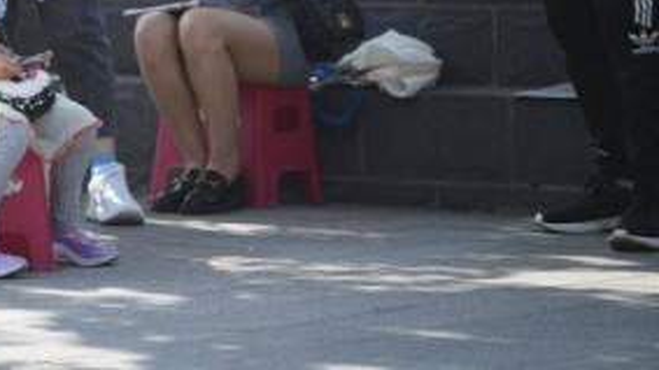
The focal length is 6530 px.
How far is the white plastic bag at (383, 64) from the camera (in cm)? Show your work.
Edge pixels: (354, 48), (438, 79)
True size ≈ 27.3 cm
Size in the image = √((438 - 354)² + (79 - 48)²) = 90 px
Depth = focal length × true size / size in the image = 6530 × 27.3 / 90 = 1980.8 cm
